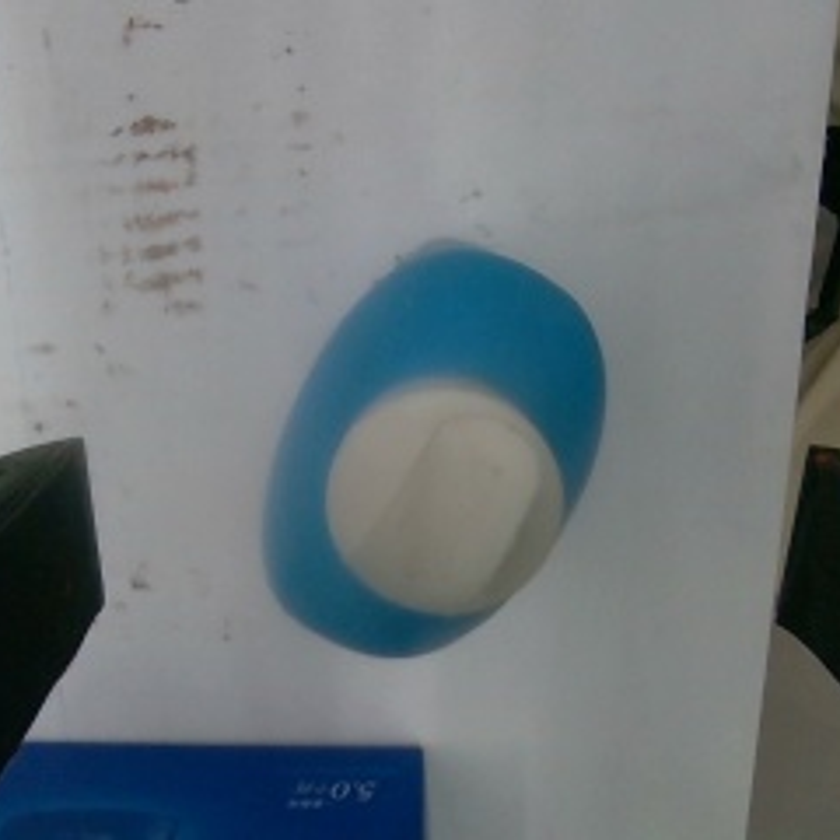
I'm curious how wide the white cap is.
3.2 centimetres
